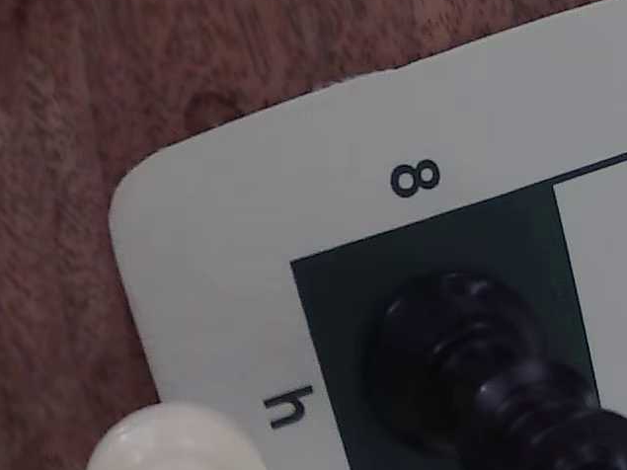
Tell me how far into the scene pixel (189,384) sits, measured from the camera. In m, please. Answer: 0.156
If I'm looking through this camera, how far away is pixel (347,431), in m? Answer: 0.160
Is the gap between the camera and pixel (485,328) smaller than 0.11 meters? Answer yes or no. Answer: no
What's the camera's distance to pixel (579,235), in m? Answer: 0.161
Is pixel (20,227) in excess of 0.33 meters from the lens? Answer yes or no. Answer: no
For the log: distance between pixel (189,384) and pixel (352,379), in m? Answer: 0.021
